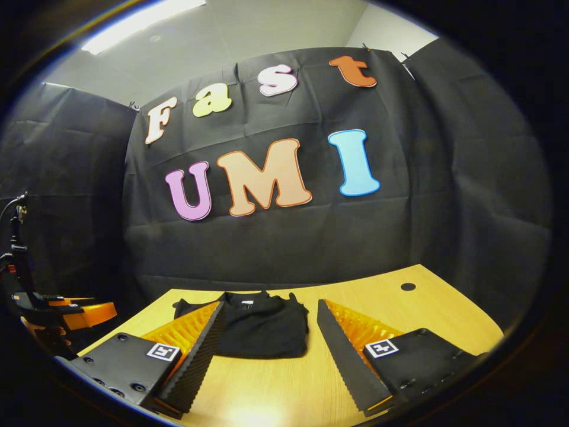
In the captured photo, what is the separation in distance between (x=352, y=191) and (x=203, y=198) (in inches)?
25.12

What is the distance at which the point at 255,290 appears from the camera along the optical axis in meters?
0.807

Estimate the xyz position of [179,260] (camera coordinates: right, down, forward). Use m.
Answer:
(-0.538, 0.267, 0.879)

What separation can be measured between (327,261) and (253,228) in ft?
1.103

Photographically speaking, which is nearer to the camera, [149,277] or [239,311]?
[239,311]

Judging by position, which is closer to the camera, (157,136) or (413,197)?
(413,197)

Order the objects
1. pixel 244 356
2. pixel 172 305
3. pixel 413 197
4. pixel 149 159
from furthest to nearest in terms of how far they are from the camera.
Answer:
pixel 149 159
pixel 413 197
pixel 172 305
pixel 244 356

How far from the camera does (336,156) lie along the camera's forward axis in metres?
0.718

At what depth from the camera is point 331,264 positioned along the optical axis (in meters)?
0.742

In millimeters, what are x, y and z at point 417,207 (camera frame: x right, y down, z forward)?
(540, -42, 659)

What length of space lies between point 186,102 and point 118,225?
92.1 cm

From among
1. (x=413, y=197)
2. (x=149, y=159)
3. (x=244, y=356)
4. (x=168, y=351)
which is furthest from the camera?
(x=149, y=159)

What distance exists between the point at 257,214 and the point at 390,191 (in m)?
0.546

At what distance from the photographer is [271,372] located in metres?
0.264

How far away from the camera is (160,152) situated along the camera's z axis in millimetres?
876

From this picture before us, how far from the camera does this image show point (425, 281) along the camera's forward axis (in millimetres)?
488

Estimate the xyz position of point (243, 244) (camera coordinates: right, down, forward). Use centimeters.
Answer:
(-17.4, 14.5, 80.9)

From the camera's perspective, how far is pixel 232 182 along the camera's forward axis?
80.4cm

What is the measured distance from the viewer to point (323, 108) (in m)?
0.713

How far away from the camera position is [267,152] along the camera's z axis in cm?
76.9

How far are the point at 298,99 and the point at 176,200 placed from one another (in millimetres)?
790

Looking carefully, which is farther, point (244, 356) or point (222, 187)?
point (222, 187)

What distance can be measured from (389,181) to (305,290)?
0.559 meters
